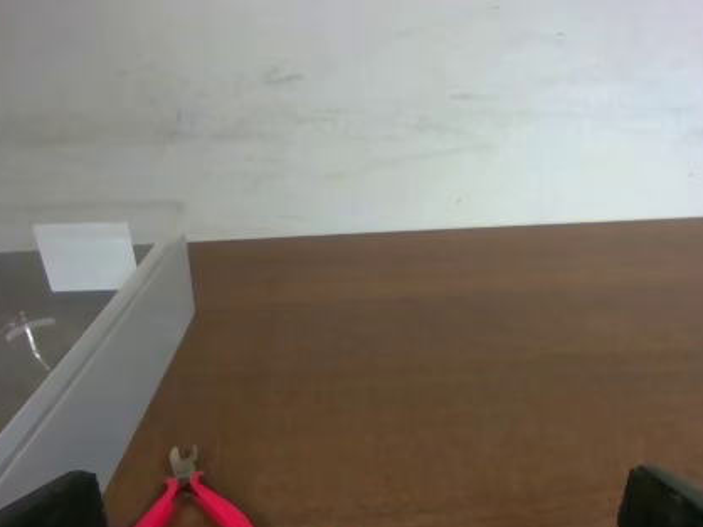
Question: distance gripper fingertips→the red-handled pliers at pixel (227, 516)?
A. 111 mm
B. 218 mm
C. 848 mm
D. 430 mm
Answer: B

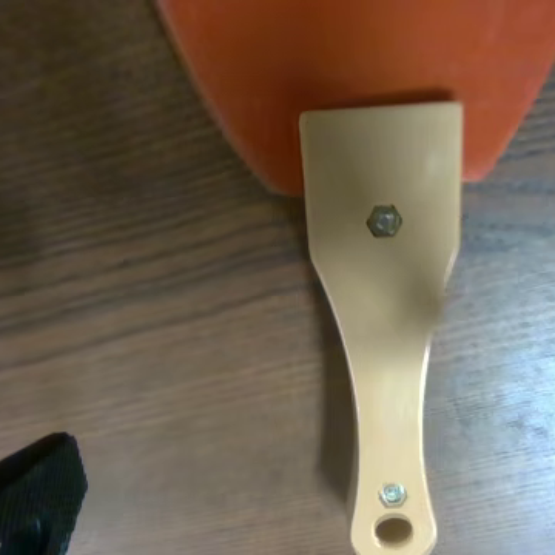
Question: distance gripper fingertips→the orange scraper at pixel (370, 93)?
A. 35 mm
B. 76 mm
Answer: B

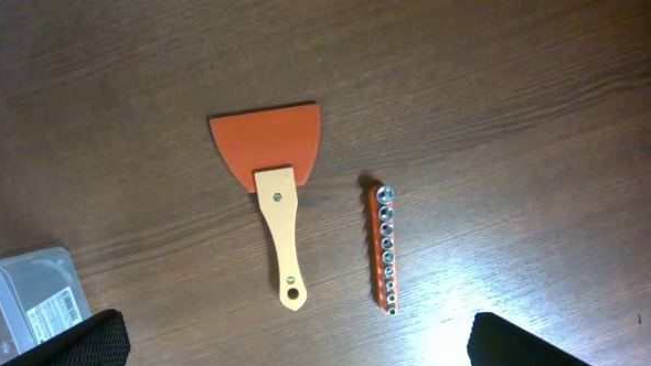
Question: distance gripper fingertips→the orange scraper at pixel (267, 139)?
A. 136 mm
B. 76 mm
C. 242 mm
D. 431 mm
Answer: C

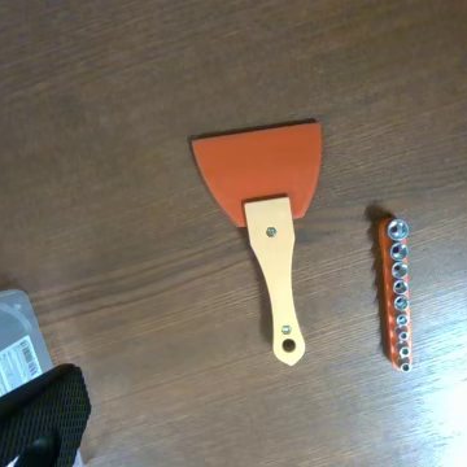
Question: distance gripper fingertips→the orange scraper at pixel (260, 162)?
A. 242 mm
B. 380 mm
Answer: A

